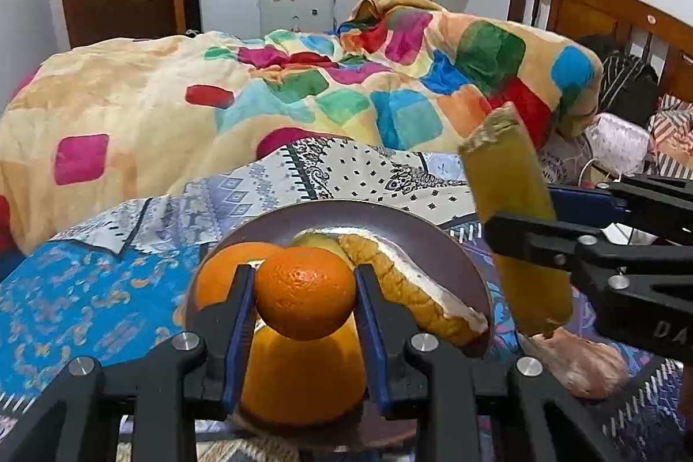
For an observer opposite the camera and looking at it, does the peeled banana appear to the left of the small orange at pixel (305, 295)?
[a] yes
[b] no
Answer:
a
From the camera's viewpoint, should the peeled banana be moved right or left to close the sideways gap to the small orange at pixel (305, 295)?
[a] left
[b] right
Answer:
a
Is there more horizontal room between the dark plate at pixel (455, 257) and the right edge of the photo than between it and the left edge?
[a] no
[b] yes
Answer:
a
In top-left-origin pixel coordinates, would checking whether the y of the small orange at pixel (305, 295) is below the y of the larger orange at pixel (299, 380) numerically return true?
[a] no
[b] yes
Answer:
b
